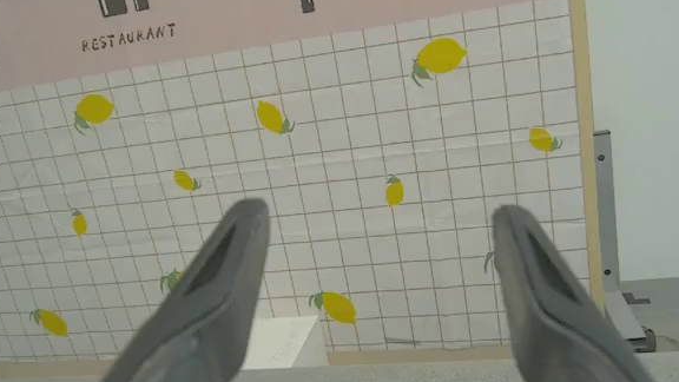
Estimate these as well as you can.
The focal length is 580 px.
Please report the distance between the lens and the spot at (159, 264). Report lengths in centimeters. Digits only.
108.2
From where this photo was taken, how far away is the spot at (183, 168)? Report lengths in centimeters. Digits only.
100.6
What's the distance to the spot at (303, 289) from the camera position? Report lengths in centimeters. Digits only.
102.4
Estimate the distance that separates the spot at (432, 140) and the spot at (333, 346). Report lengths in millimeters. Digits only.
417
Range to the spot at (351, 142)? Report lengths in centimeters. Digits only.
91.9
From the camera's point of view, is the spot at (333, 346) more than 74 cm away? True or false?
True.
